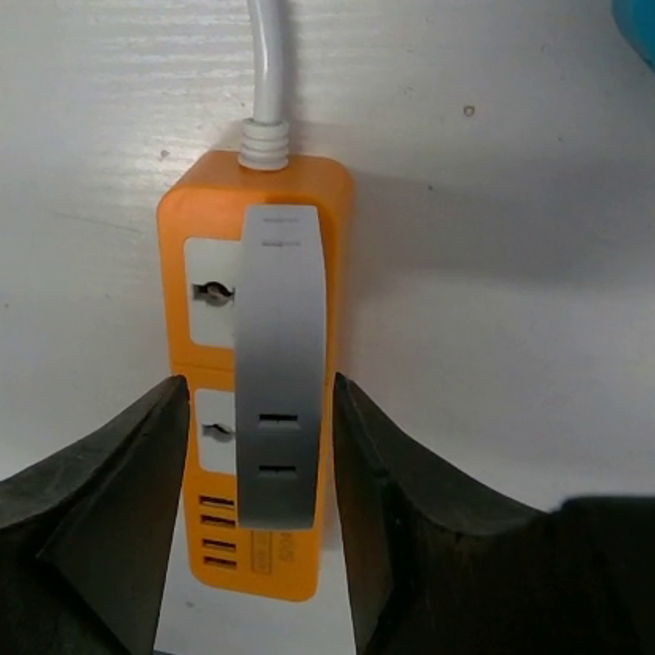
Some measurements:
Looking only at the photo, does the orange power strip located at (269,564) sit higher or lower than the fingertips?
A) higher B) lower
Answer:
B) lower
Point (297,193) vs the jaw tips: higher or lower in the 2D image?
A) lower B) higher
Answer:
B) higher
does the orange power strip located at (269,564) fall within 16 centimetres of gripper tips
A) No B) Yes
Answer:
B) Yes
